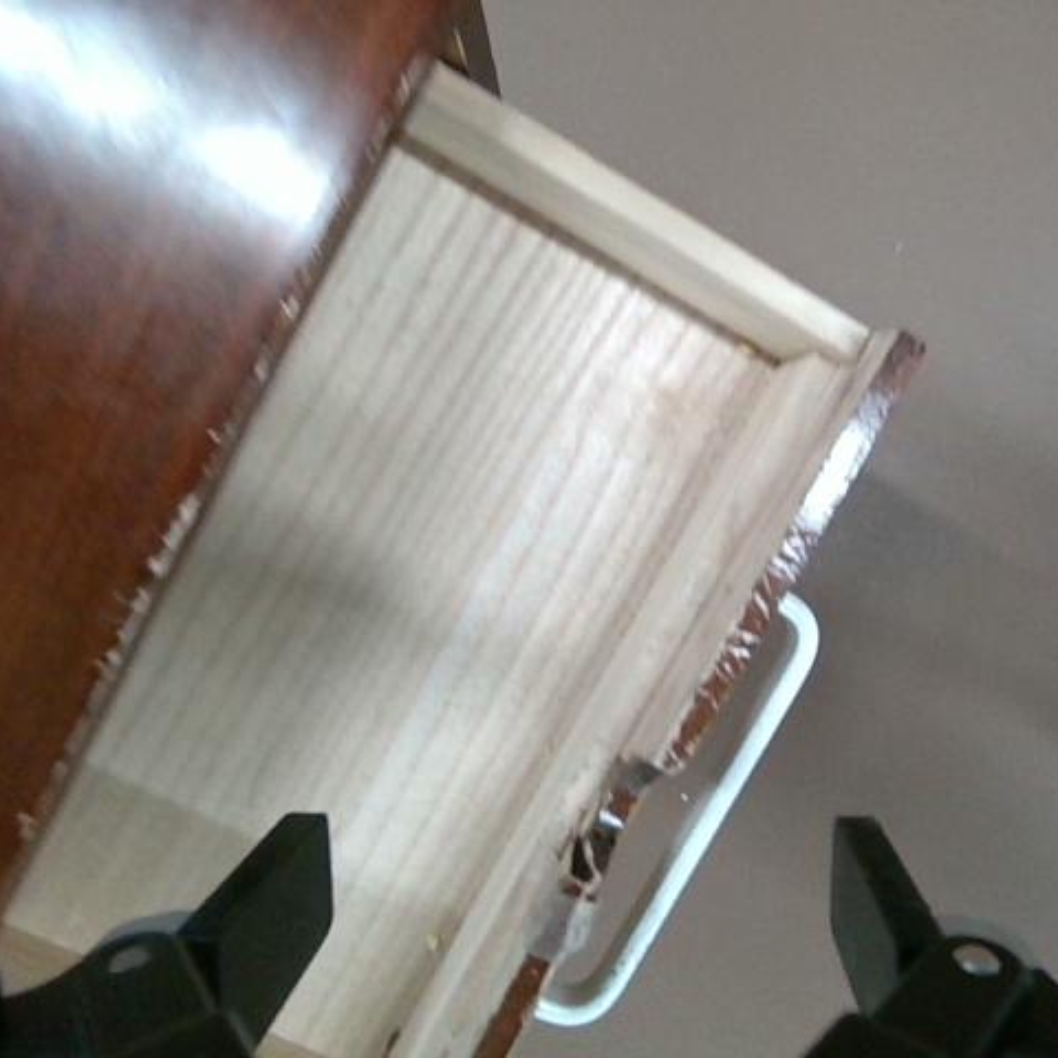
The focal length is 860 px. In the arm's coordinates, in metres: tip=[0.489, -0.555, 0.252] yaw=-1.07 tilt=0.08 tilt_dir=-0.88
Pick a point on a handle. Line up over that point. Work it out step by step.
Handle: pixel (567, 1003)
Spot straight below the gripper: (576, 686)
Gap right in the picture ≈ -0.005 m
Gap up in the picture ≈ -0.103 m
Picture right, in the arm's axes = (cos(yaw), sin(yaw)) = (cos(-1.07), sin(-1.07)) = (0.480, -0.877)
Picture up, in the arm's axes = (-sin(yaw), cos(yaw)) = (0.877, 0.480)
Move = gap right × picture right + gap up × picture up = -0.005 × (0.480, -0.877) + (-0.103) × (0.877, 0.480) = (-0.093, -0.045) m
Goal = tip + move = (0.489, -0.555) + (-0.093, -0.045) = (0.396, -0.600) m
Distance to move = √((-0.093)² + (-0.045)²) = 0.103 m
Lined up before moving (within 0.02 m)? 0.103 ≥ 0.02, so no
